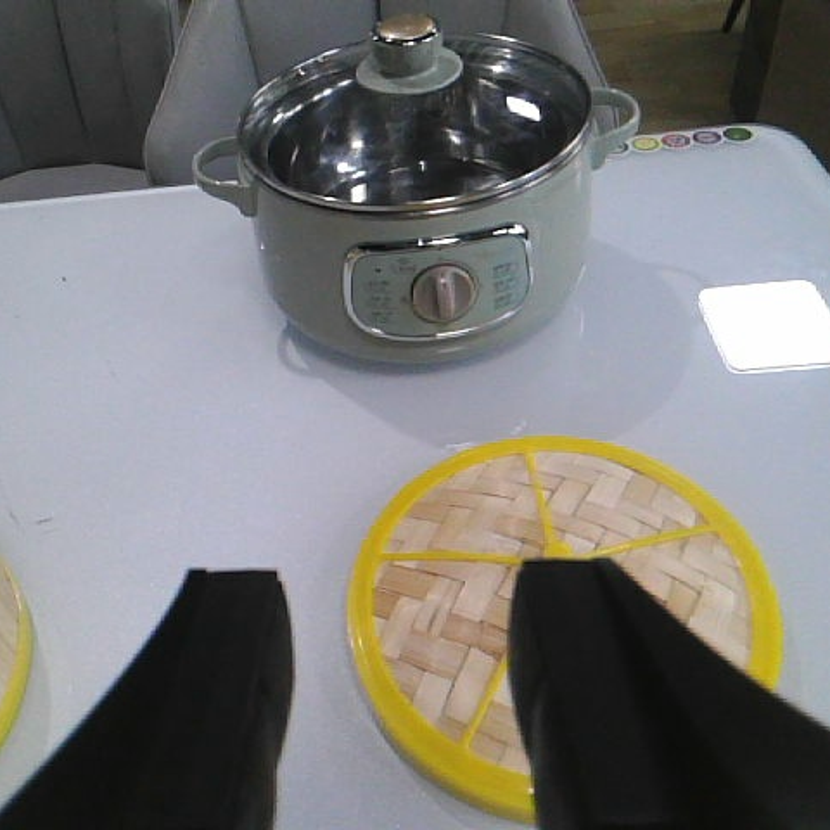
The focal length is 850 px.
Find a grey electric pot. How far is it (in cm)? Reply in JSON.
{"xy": [414, 217], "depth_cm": 50.3}
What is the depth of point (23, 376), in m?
0.64
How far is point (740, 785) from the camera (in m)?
0.07
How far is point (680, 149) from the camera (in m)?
0.79
